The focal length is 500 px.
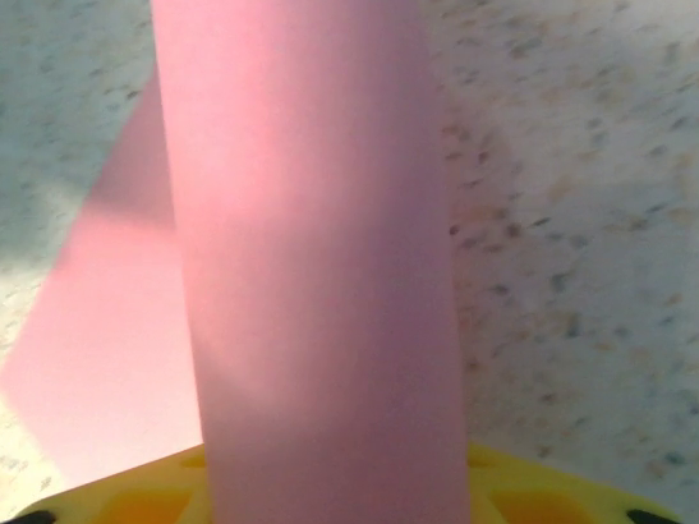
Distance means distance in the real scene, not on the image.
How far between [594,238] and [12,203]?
172 mm

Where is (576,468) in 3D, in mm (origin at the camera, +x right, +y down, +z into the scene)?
(43, 39, 94)

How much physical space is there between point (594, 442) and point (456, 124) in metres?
0.07

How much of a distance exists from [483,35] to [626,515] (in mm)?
85

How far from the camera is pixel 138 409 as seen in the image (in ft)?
0.46

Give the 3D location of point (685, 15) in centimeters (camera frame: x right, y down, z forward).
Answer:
(5.7, -4.1, 8.7)

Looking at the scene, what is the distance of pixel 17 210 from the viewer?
16.0cm

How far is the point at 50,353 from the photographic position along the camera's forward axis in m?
0.15

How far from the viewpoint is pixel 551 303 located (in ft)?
0.32

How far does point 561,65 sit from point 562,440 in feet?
0.23

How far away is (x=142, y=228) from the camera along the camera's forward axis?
138 mm

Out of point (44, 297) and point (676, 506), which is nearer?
point (676, 506)

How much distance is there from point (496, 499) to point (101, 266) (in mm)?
124

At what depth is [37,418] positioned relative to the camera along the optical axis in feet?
0.52

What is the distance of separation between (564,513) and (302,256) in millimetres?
50

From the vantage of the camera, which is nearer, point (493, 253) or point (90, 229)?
point (493, 253)

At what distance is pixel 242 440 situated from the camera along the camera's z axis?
0.186ft

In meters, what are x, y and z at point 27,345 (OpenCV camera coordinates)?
(-0.107, 0.028, 0.160)

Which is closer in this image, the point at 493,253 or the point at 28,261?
the point at 493,253

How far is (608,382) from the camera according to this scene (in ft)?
0.30

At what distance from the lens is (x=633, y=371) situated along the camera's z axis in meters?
0.09
